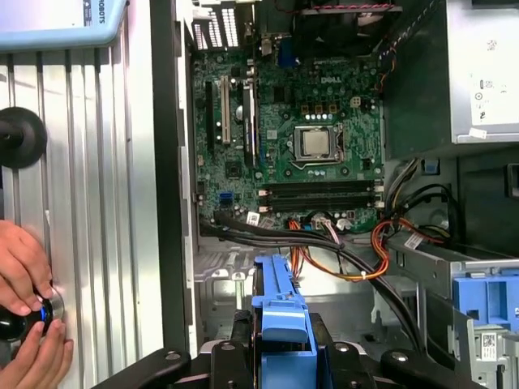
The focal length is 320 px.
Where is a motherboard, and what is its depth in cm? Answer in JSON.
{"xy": [287, 135], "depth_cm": 42.2}
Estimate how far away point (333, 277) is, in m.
0.441
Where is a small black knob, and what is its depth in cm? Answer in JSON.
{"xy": [22, 130], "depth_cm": 42.6}
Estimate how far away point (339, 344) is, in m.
0.109
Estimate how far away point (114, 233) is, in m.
0.441
